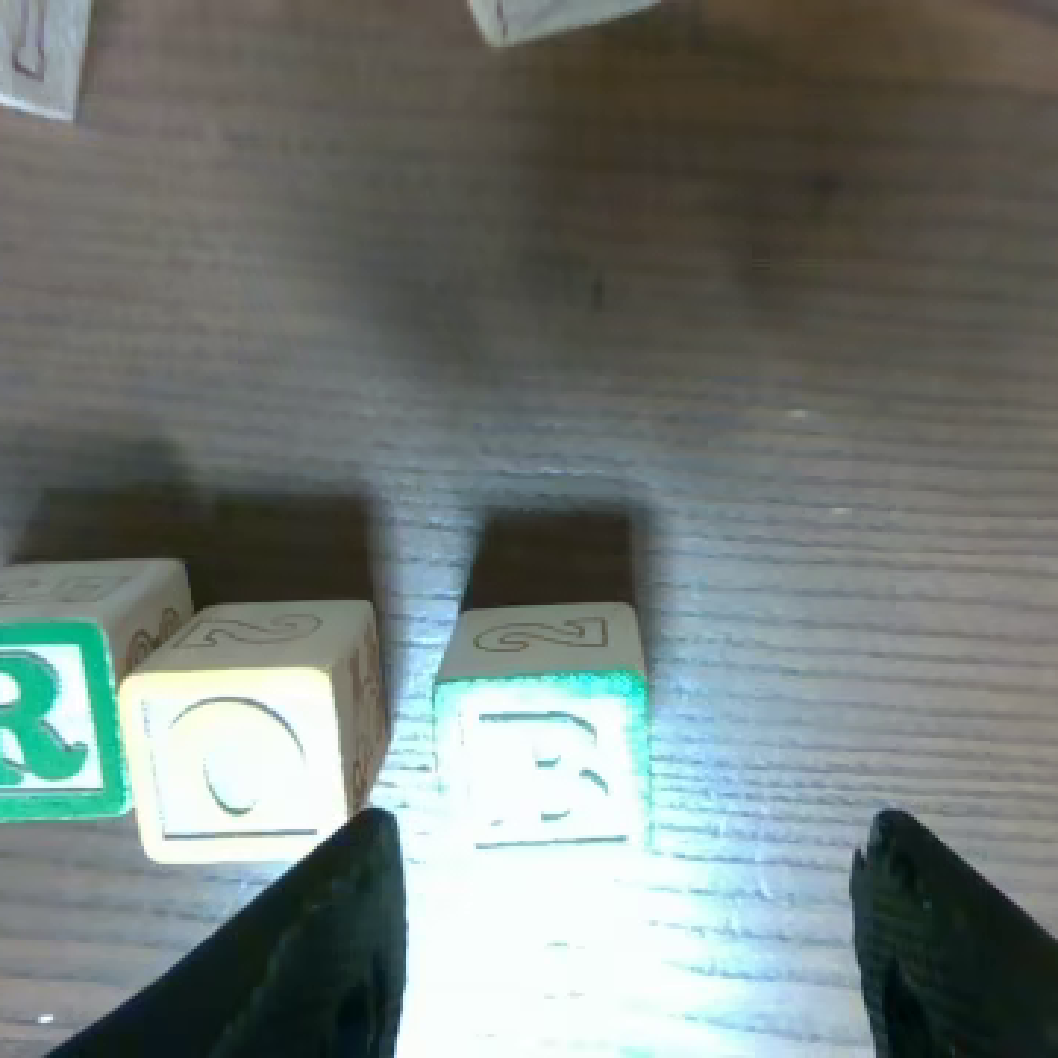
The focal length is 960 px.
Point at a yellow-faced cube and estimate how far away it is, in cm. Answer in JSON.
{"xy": [251, 703], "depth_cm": 12.9}
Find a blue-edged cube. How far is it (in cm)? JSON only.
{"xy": [539, 695], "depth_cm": 13.1}
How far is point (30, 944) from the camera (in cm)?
17.1
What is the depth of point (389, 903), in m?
0.09
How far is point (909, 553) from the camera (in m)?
0.16
